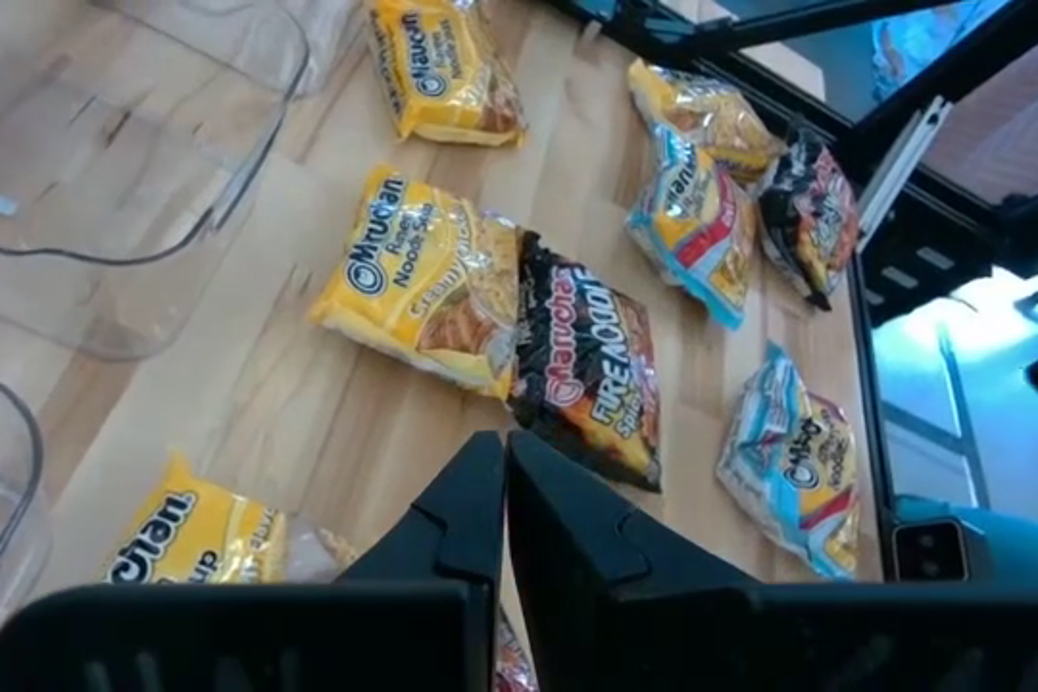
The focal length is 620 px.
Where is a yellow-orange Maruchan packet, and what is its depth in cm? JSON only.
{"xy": [444, 75], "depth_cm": 43.1}
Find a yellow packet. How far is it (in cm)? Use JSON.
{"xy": [210, 537], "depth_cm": 25.3}
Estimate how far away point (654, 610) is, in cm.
4.9
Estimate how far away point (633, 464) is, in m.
0.357
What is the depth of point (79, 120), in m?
0.352
